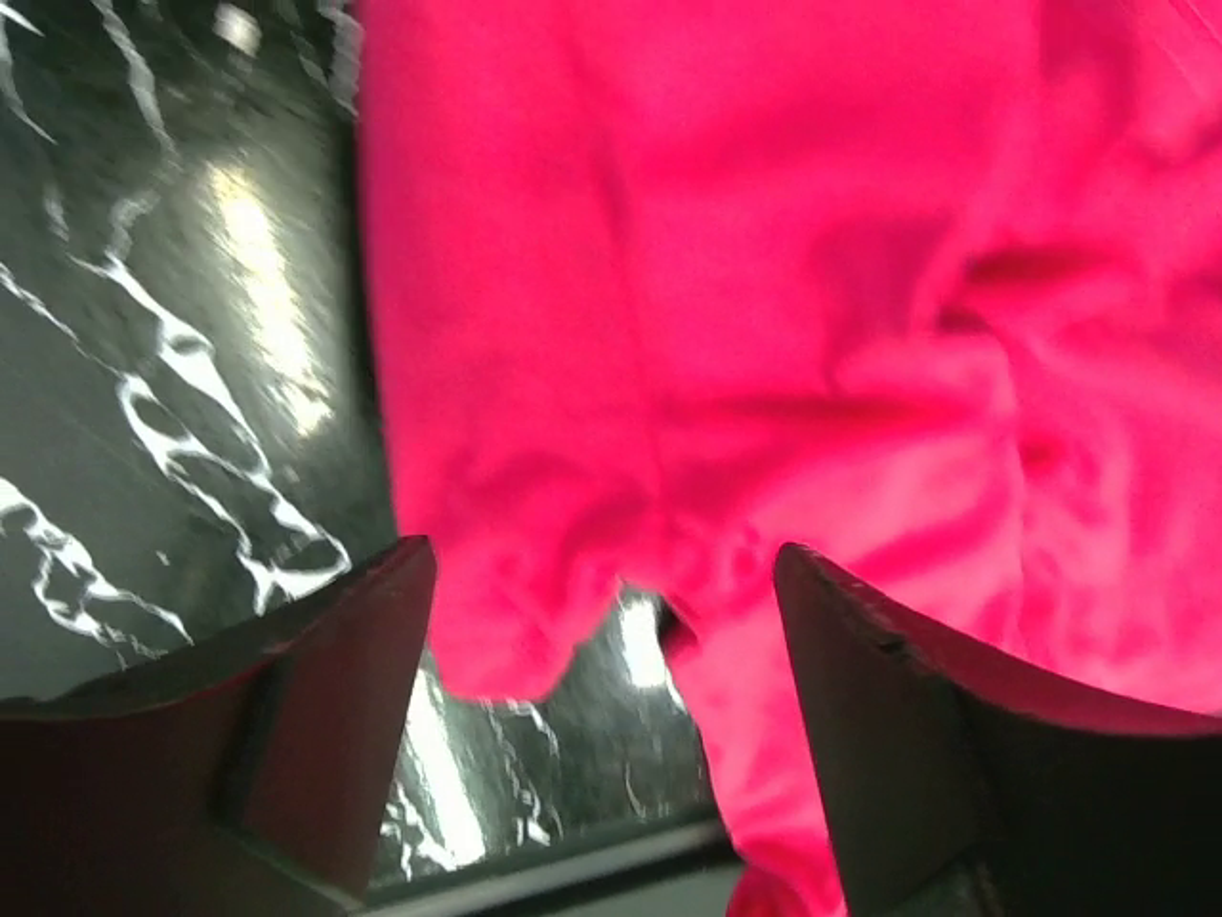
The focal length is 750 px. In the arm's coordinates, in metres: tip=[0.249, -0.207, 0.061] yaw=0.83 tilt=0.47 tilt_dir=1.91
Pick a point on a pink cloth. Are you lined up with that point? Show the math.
Pink cloth: at (739, 277)
Going straight down, the gripper lands at: (567, 469)
Gap right in the picture ≈ 0.042 m
Gap up in the picture ≈ 0.046 m
Picture right, in the arm's axes = (cos(yaw), sin(yaw)) = (cos(0.83), sin(0.83)) = (0.675, 0.738)
Picture up, in the arm's axes = (-sin(yaw), cos(yaw)) = (-0.738, 0.675)
Move = gap right × picture right + gap up × picture up = 0.042 × (0.675, 0.738) + 0.046 × (-0.738, 0.675) = (-0.006, 0.062) m
Target = tip + move = (0.249, -0.207) + (-0.006, 0.062) = (0.243, -0.145) m
Length of the move = √((-0.006)² + 0.062²) = 0.062 m
Lined up (within 0.02 m)? 0.062 ≥ 0.02, so no
